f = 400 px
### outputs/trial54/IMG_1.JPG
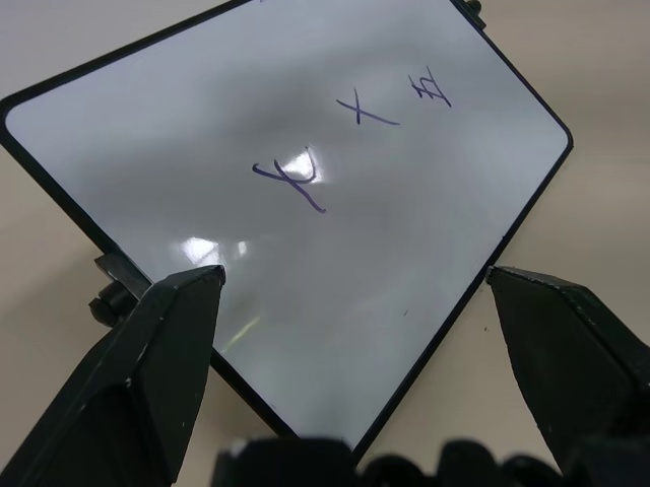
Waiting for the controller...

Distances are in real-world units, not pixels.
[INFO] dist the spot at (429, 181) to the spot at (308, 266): 0.089 m
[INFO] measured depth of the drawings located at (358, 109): 0.217 m
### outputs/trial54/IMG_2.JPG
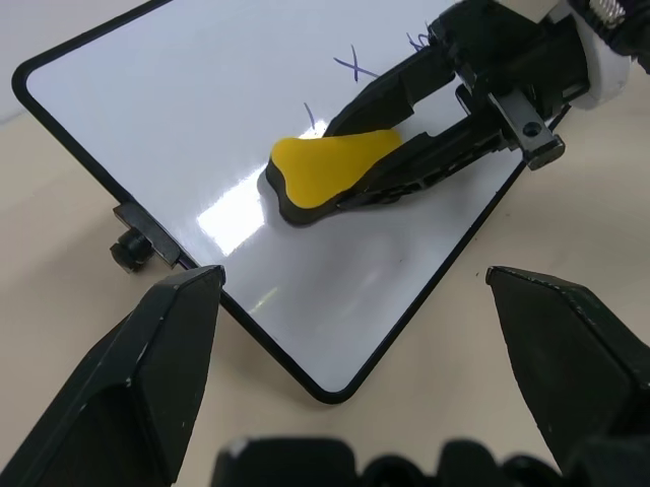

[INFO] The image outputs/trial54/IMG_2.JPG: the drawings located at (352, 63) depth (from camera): 0.223 m
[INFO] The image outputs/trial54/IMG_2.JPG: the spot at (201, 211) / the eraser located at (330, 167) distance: 0.060 m
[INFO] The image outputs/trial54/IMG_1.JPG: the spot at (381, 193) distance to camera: 0.207 m
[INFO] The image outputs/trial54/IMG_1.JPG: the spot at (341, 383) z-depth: 0.170 m
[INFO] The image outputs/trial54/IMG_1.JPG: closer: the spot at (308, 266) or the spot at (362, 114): the spot at (308, 266)
